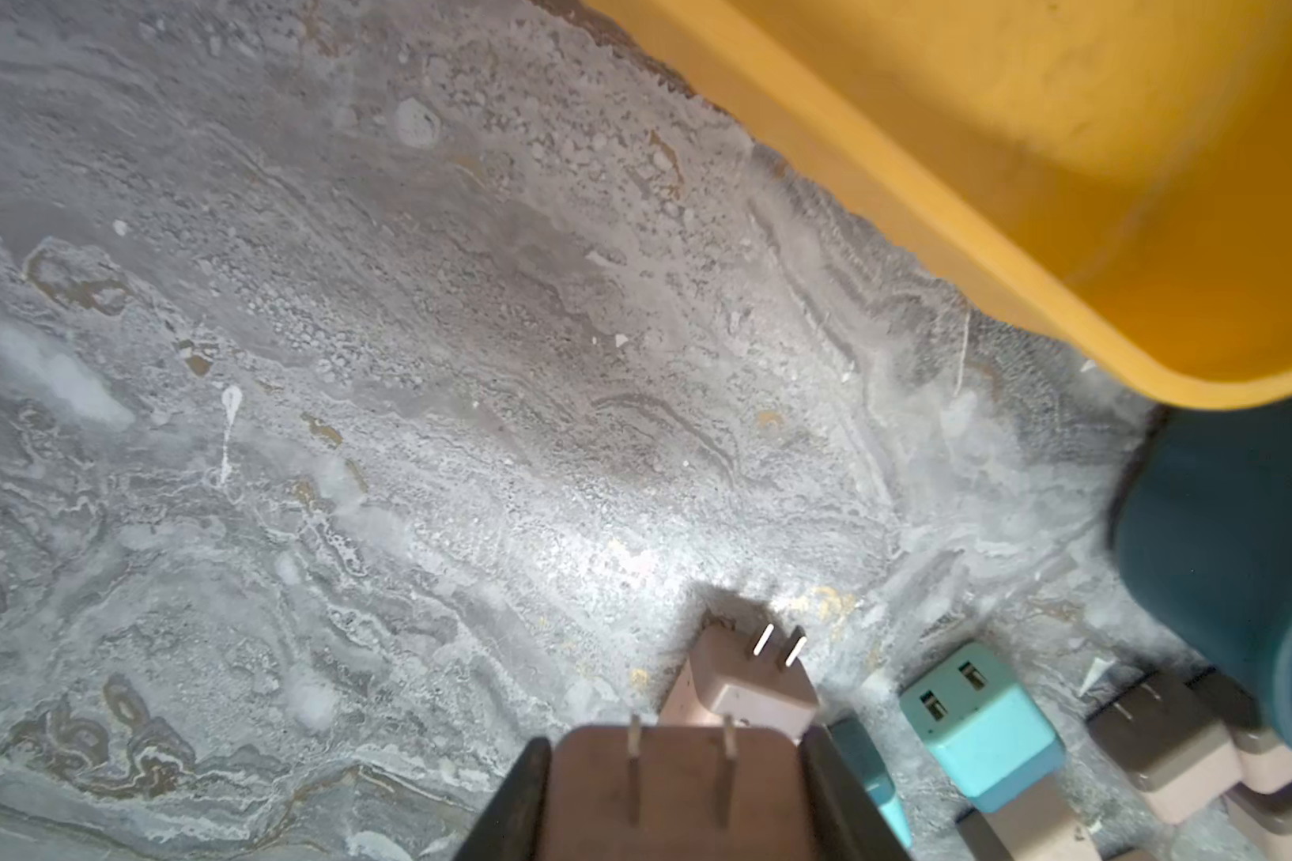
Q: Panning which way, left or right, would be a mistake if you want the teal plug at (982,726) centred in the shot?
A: left
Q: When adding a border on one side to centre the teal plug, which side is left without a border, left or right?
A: left
